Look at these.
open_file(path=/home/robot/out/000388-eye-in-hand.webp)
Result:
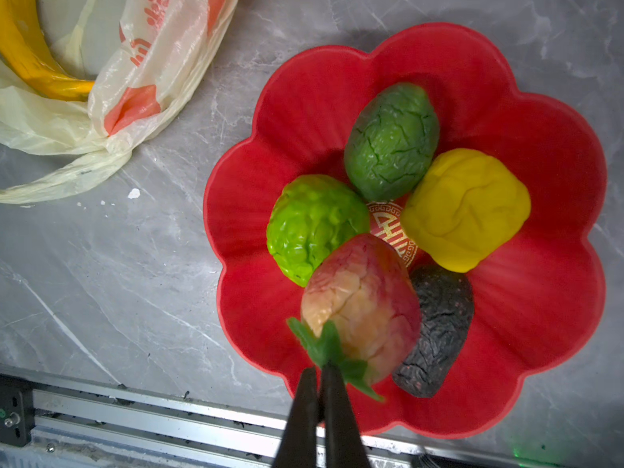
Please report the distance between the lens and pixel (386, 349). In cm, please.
10.3 cm

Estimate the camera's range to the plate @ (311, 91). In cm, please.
17.8 cm

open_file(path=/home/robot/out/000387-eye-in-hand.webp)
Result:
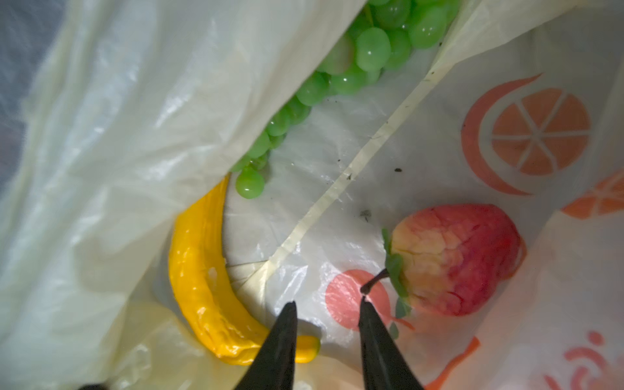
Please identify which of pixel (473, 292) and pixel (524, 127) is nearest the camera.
Pixel (473, 292)

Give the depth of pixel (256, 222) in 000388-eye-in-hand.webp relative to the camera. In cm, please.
21.3 cm

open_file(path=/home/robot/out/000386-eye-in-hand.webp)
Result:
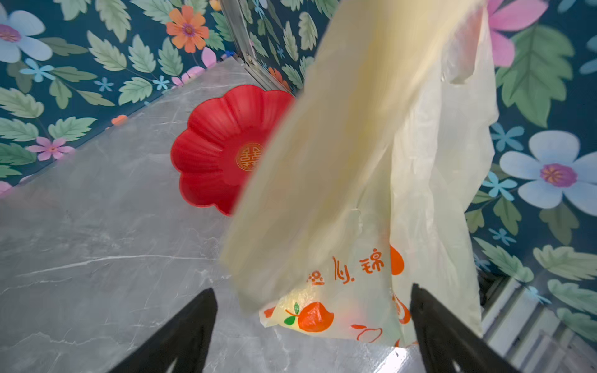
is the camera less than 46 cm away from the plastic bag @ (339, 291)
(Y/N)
Y

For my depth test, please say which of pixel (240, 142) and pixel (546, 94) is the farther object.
Pixel (240, 142)

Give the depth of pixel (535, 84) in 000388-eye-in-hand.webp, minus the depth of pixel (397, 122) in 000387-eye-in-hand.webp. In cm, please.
4.3 cm

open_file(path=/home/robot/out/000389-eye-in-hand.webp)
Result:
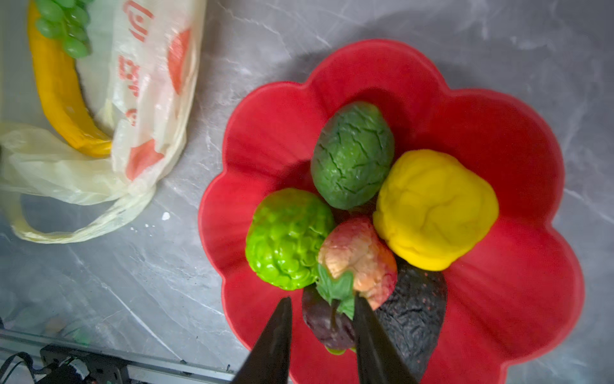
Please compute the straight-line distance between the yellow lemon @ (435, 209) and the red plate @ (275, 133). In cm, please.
12.5 cm

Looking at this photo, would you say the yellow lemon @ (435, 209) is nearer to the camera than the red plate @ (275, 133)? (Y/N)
Y

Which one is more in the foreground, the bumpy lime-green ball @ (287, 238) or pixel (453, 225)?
Pixel (453, 225)

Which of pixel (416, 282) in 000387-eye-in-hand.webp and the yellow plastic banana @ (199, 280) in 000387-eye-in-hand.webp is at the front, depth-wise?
Pixel (416, 282) in 000387-eye-in-hand.webp

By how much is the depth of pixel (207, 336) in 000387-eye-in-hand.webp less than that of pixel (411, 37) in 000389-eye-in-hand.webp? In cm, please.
2.4 cm

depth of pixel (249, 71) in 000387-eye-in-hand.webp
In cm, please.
4.9 cm

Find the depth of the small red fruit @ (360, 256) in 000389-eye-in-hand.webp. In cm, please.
12.3 cm

